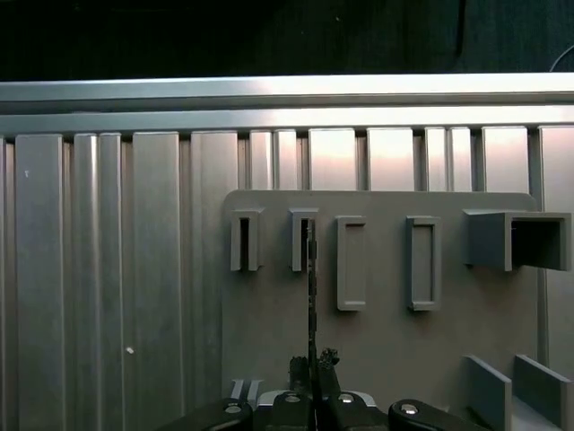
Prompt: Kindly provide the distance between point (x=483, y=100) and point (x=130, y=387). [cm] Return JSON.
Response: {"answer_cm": 31.0}

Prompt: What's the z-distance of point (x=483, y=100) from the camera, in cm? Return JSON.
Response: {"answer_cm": 24.4}

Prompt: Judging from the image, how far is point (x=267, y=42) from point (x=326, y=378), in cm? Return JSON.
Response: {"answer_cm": 110.2}

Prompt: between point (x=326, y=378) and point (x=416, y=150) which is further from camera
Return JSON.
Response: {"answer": "point (x=416, y=150)"}

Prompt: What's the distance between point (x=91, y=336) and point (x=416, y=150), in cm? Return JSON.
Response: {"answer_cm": 25.4}

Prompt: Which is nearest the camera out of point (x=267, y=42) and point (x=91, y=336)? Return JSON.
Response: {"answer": "point (x=91, y=336)"}

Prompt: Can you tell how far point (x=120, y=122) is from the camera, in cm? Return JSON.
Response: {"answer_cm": 23.7}

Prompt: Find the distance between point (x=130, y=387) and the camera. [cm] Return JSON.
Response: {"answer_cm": 23.6}

